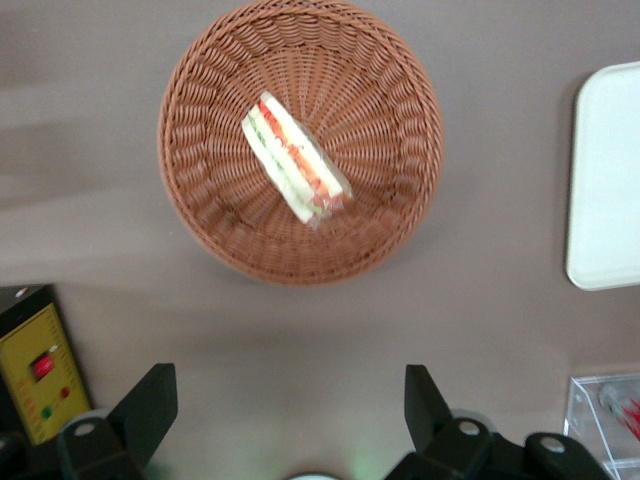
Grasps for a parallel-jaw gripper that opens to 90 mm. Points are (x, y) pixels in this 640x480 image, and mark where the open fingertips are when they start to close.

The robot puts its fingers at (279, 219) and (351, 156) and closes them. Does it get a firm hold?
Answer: Yes

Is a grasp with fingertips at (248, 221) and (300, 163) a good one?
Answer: No

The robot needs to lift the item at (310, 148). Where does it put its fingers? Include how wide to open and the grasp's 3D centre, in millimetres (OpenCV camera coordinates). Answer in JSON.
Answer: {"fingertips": [[280, 208], [336, 152]], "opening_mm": 75, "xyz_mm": [-14, -60, 362]}

